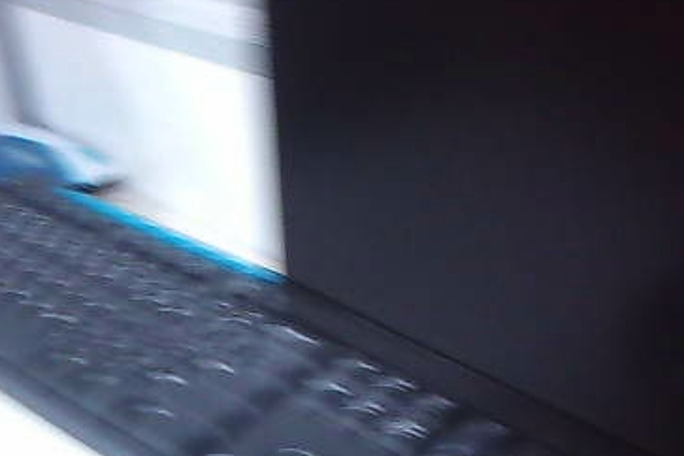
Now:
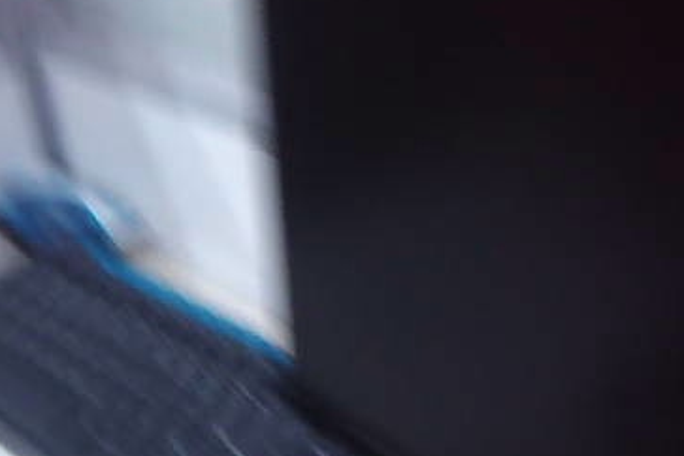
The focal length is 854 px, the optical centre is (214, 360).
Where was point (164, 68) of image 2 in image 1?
[139, 1]
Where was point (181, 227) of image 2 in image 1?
[157, 172]
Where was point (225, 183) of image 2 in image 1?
[202, 120]
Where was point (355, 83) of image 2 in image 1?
out of view
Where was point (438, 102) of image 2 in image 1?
out of view
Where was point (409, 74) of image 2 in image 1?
out of view
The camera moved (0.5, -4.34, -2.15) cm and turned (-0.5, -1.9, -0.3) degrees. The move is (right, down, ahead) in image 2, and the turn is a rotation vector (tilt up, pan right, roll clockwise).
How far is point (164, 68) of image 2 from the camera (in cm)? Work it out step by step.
In image 1: (139, 1)
Lens distortion: small
Corrected for the turn = (139, 1) rotated by (0.5, 1.9, 0.3) degrees = (169, -7)
Shift in y = -7 - 68 = -75 px
Pixels from centre = -7 - 360 = -367 px
Depth = (focal length * move down - pixels from centre * move ahead) / shift = (854 * (-4.34) - (-367) * (-2.15)) / (-75) = (-3706.36 - 789.05) / (-75) = -4495.41 / (-75) = 59.9 cm
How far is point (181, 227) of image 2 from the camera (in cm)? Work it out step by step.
In image 1: (157, 172)
Lens distortion: small
Corrected for the turn = (157, 172) rotated by (0.5, 1.9, 0.3) degrees = (186, 164)
Shift in y = 164 - 227 = -63 px
Pixels from centre = 164 - 360 = -196 px
Depth = (focal length * move down - pixels from centre * move ahead) / shift = (854 * (-4.34) - (-196) * (-2.15)) / (-63) = (-3706.36 - 421.4) / (-63) = -4127.76 / (-63) = 65.5 cm
